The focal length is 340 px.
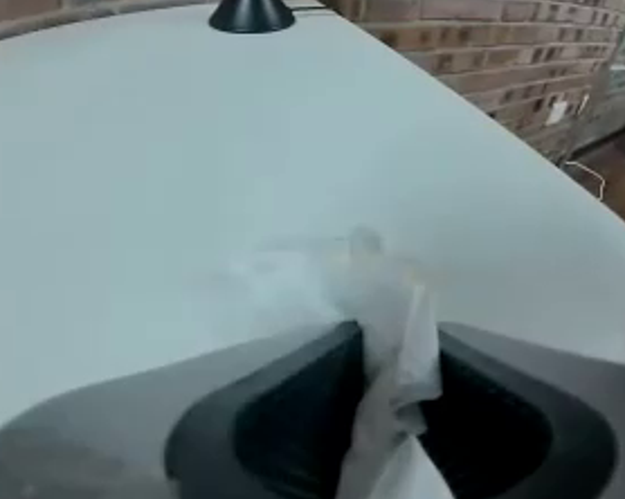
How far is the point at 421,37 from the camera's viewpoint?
52.7 cm

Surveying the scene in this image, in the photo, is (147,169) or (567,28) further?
(567,28)

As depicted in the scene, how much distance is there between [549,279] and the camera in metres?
0.14

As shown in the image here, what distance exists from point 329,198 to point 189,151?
0.280 feet

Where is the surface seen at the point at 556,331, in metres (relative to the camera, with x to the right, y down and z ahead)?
(0.096, 0.039, 0.121)

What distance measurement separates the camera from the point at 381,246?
0.15m

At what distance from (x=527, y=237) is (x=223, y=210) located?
0.15 meters

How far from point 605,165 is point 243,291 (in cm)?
196.4

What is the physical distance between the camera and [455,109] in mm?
222

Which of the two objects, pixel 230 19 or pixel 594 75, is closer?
pixel 230 19

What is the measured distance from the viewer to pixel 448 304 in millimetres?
131

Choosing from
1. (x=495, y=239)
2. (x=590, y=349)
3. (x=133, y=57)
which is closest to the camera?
(x=590, y=349)

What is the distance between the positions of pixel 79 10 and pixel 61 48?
0.10 meters

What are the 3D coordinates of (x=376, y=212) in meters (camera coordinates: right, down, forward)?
(0.030, -0.017, 0.161)

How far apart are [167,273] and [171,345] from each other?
31mm

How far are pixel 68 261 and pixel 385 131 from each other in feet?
0.60

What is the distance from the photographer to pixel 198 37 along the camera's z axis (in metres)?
0.29

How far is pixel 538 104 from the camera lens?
0.85 m

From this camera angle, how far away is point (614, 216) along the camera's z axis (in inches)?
6.14

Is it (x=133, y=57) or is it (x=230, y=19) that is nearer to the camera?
(x=133, y=57)

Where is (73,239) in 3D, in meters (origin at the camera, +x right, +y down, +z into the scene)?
(-0.110, 0.001, 0.147)

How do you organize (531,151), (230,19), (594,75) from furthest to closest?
(594,75) → (230,19) → (531,151)

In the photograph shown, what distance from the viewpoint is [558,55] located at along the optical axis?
709mm
